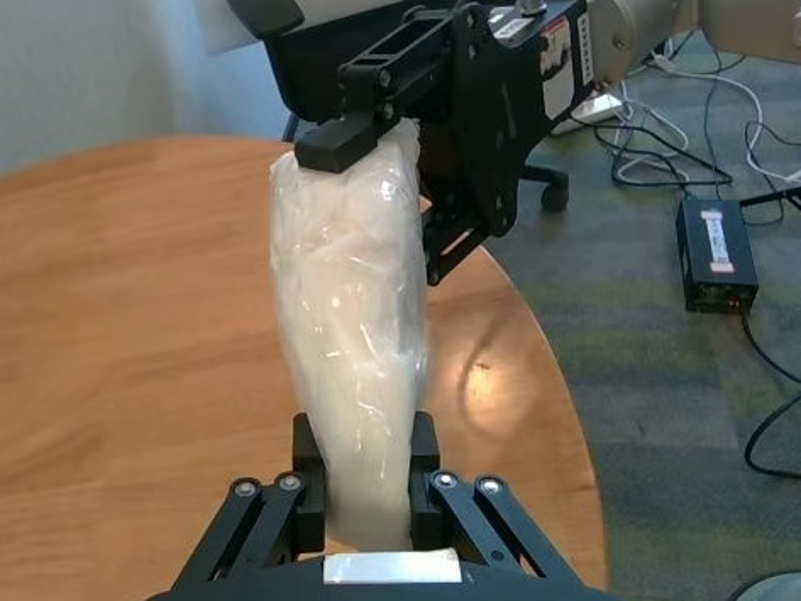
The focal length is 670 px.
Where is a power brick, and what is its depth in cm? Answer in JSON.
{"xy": [717, 251], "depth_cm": 122.8}
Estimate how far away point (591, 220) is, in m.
1.432
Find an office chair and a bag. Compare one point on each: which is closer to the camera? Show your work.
Office chair: at (273, 12), depth ≈ 106.5 cm
Bag: at (346, 292), depth ≈ 17.6 cm
Comparison: 17.6 < 106.5
Closer to the camera: bag
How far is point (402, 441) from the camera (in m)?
0.155
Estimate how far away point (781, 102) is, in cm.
160.3
